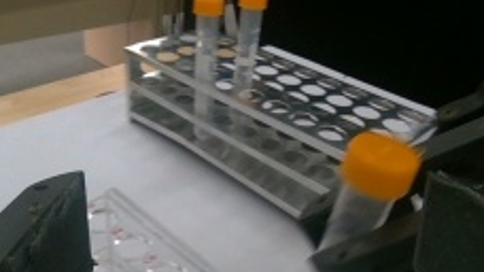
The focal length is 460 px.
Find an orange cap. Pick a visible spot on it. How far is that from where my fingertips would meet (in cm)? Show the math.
Where the fingertips would meet: pixel (246, 201), depth ≈ 11.2 cm
Orange cap: pixel (378, 166), depth ≈ 13.1 cm
Forward = object depth - fingertip depth = 13.1 - 11.2 = 1.9 cm
Right of the fingertips ≈ 3.9 cm
Down from the fingertips ≈ -0.9 cm
Straight-line distance = sqrt(forward^2 + right^2 + down^2) = sqrt(1.9^2 + 3.9^2 + (-0.9)^2) = 4.4 cm
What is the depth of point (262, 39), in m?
1.501
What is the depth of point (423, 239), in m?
0.095
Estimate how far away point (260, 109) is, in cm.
32.3
